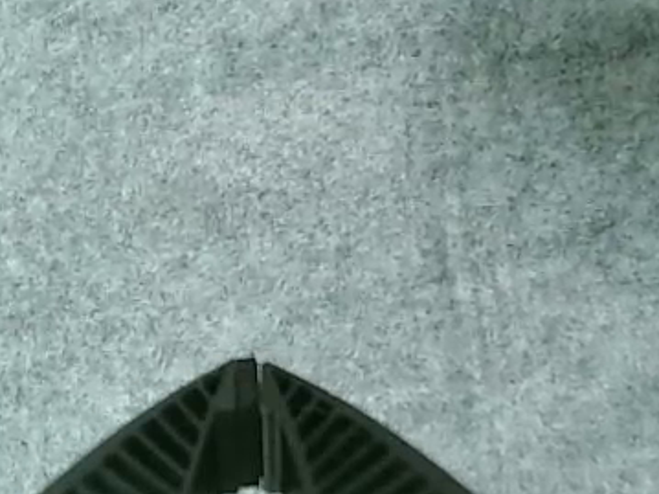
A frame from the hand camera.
Of the spot at pixel [78, 406] and the spot at pixel [461, 149], the shallower in depth is the spot at pixel [461, 149].
Taking depth into account, the spot at pixel [318, 307] and the spot at pixel [78, 406] are 8.8 centimeters apart.
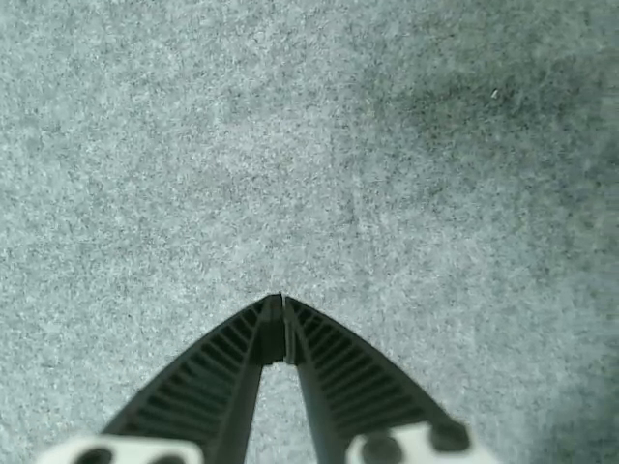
Taking depth into account, the spot at pixel [275, 413] and the spot at pixel [490, 398] are 11.9 centimeters apart.
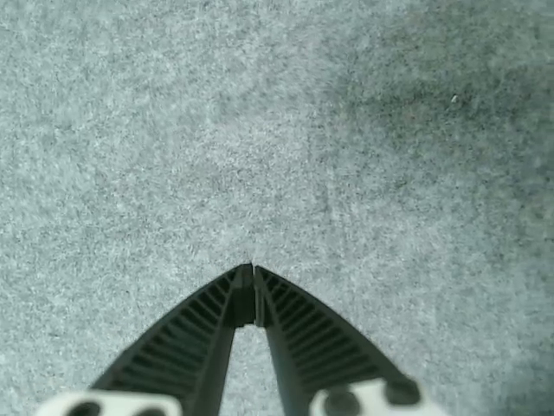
Taking depth into account, the spot at pixel [503, 276] and the spot at pixel [321, 59] are 15.5 centimeters apart.
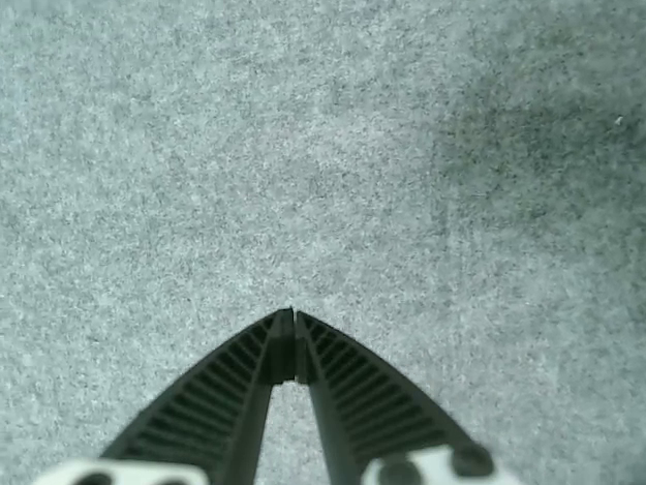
Taking depth into account, the spot at pixel [62, 216] and the spot at pixel [231, 113] are 13.2 centimeters apart.
